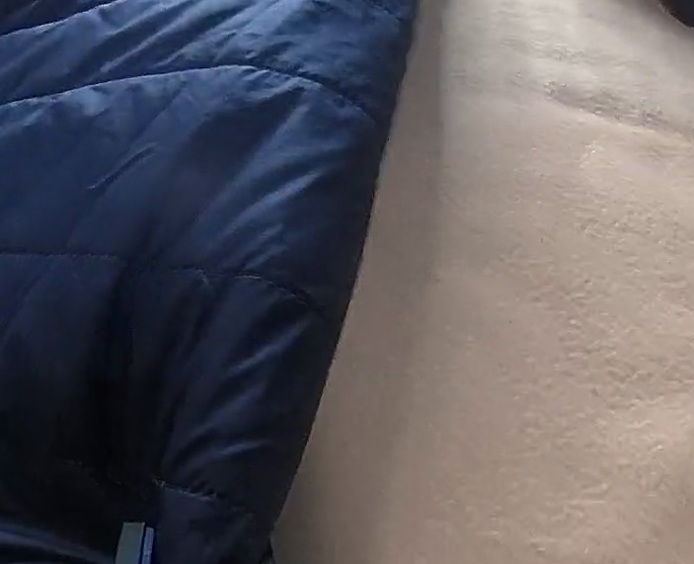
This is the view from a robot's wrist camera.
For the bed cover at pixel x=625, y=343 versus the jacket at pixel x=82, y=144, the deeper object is the bed cover.
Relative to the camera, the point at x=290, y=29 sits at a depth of 180 millimeters.
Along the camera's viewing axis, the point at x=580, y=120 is 262 millimeters out.
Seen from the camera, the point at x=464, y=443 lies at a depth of 179 millimeters.
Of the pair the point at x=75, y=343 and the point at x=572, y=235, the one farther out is the point at x=572, y=235.
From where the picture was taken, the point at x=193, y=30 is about 185 millimeters away.
